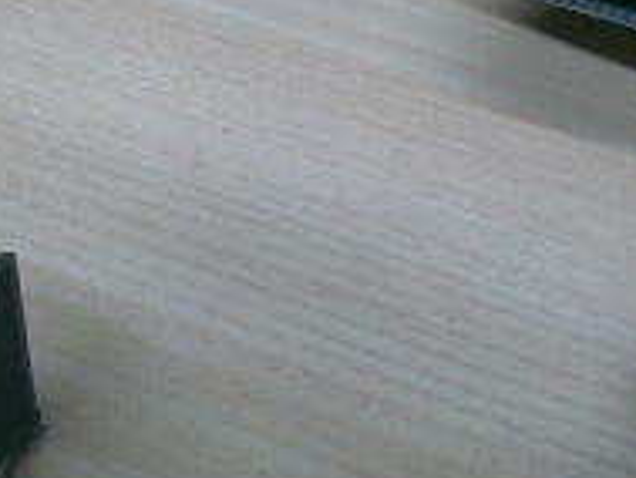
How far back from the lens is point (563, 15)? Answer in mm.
Approximately 129 millimeters.
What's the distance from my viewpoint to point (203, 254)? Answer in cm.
Approximately 10.8 centimeters.
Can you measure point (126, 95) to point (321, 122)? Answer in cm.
Approximately 3.3 centimeters.
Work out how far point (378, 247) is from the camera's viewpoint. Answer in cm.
Approximately 10.9 centimeters.
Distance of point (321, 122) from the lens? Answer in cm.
Approximately 11.9 centimeters.
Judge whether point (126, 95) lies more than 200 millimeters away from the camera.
No.
